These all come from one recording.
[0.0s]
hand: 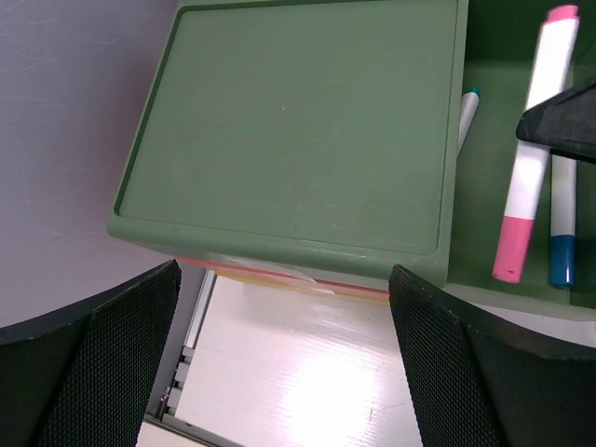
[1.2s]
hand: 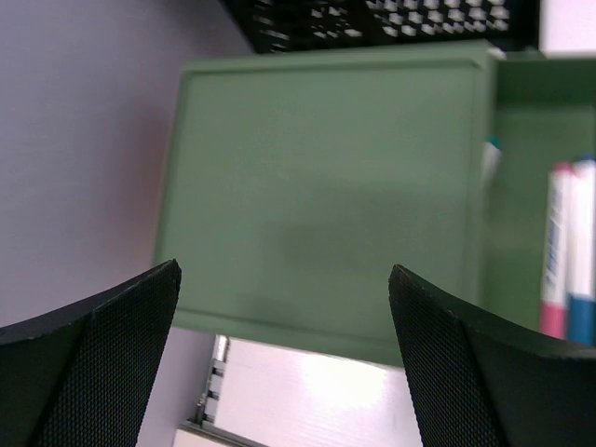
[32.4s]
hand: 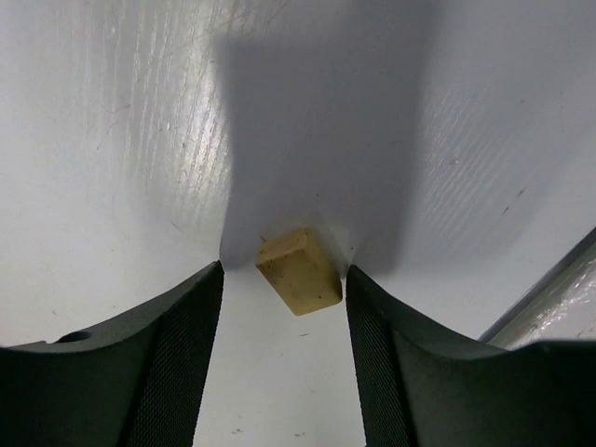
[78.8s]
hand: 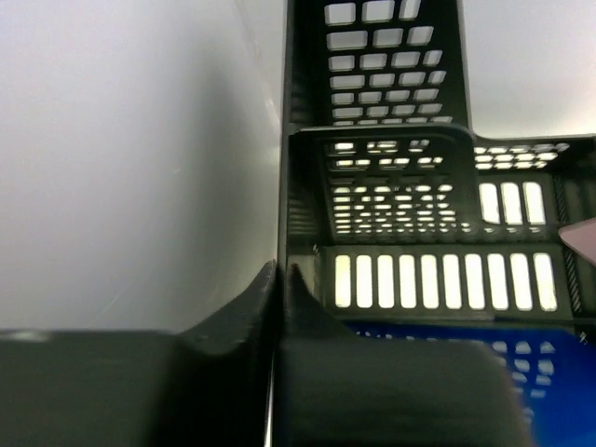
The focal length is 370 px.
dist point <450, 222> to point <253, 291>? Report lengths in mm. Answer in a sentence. It's about 261 millimeters.
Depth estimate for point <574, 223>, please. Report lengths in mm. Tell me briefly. Close to 348 millimeters.
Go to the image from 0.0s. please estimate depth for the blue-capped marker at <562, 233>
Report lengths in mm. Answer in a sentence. The blue-capped marker at <562, 233> sits about 221 millimeters away.
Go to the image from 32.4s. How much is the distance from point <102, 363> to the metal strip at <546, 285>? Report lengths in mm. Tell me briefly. 160 millimeters
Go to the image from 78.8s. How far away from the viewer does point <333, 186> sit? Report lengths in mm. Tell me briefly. Roughly 248 millimeters.
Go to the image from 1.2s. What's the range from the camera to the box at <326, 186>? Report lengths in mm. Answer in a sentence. The box at <326, 186> sits about 220 millimeters away.
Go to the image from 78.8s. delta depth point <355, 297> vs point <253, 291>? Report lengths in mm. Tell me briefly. Something like 275 millimeters.
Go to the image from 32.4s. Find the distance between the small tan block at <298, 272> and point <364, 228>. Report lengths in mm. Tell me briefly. Straight line: 30 millimeters.
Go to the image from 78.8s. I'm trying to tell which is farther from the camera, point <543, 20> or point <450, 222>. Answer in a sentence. Point <450, 222> lies farther out.
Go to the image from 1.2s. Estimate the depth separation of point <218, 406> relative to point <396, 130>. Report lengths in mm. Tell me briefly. Around 236 millimeters, I think.
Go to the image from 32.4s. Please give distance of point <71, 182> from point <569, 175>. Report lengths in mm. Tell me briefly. Around 176 millimeters, point to point.
